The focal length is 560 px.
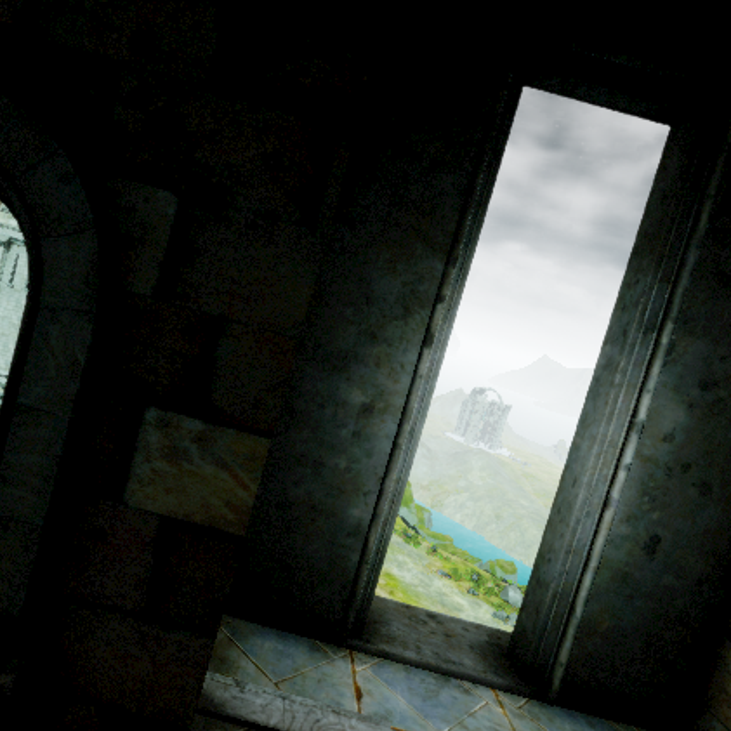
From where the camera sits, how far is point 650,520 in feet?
12.4

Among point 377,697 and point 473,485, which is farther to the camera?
point 473,485

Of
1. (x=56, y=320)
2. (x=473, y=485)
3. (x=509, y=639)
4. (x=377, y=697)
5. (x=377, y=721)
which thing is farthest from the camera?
(x=473, y=485)

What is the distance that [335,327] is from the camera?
340 centimetres

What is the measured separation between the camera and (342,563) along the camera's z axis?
3589 millimetres

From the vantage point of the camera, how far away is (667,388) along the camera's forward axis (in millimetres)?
3702

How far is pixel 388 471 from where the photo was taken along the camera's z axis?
11.6 feet

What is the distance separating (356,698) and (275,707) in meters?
0.54

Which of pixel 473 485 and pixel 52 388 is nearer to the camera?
pixel 52 388

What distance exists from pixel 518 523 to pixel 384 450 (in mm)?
76892

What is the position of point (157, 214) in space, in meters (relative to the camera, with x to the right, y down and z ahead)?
(-0.81, -0.58, 2.03)

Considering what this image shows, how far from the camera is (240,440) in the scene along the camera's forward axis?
7.13 feet

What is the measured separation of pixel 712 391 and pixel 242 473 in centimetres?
302

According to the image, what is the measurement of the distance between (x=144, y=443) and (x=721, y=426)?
3.44 meters

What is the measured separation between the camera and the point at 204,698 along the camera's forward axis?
109 inches

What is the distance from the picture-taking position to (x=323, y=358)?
342 centimetres

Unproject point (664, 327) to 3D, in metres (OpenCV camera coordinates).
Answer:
(1.78, -0.25, 3.65)

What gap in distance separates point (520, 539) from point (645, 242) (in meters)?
75.1

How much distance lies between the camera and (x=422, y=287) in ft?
11.3

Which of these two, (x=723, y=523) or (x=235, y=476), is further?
(x=723, y=523)

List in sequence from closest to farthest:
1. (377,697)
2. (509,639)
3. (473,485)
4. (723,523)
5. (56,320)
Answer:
(56,320)
(377,697)
(723,523)
(509,639)
(473,485)

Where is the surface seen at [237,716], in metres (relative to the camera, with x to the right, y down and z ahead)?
(-0.64, 1.69, 2.73)

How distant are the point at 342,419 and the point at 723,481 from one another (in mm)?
2379
